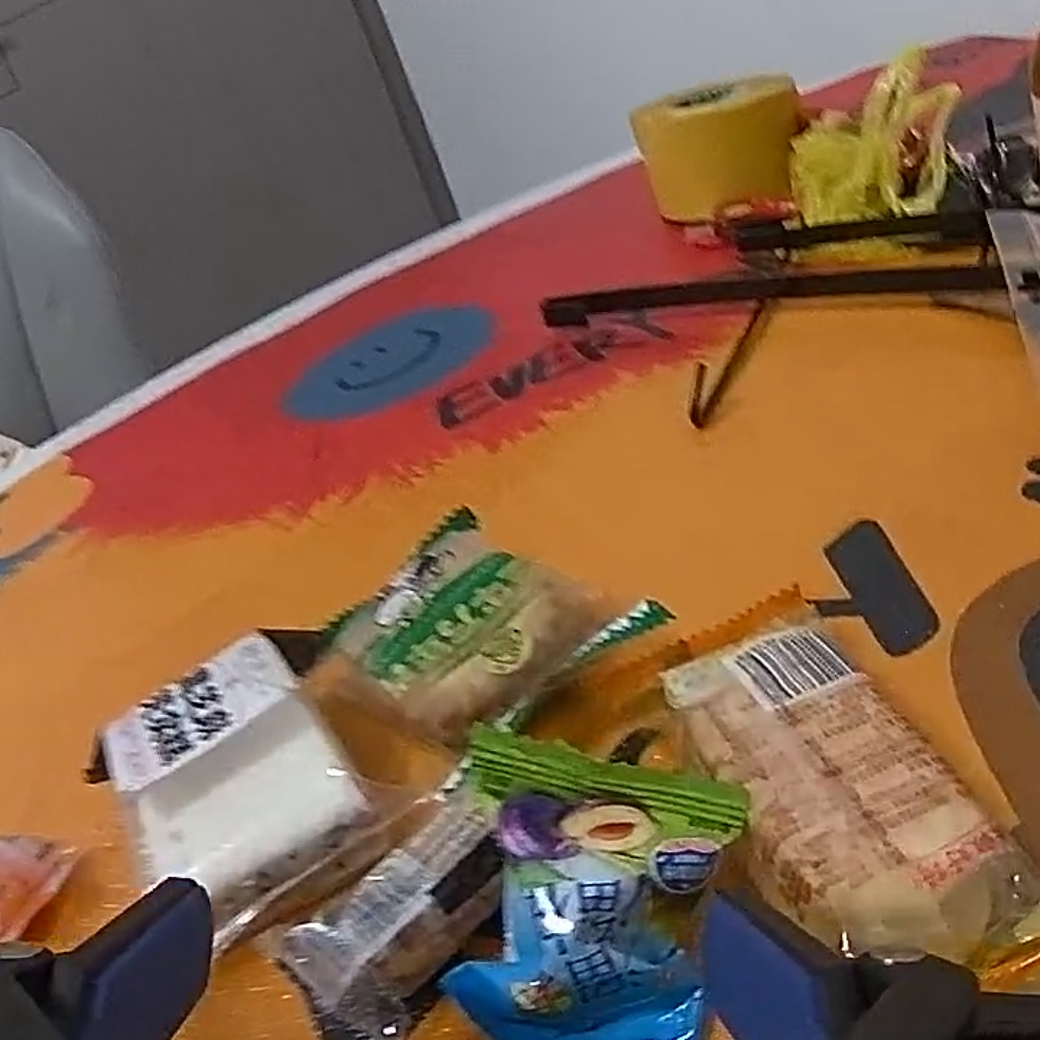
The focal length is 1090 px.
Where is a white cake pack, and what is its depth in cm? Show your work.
Position in the image: (240, 779)
Edges: (131, 844), (321, 719)
Span in the image = √((321 - 131)² + (844 - 719)²) = 227 px
Physical span ≈ 5.1 cm
Distance from the camera = focal length · physical span / span in the image = 1090 · 5.1 / 227 = 24.5 cm
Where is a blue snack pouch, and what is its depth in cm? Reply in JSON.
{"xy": [587, 930], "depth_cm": 17.2}
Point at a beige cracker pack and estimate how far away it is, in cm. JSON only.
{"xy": [854, 786], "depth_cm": 17.5}
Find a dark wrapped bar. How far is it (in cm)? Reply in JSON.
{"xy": [399, 930], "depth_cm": 19.2}
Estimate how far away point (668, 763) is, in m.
0.227
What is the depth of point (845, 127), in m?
0.417
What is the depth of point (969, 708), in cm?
20.9
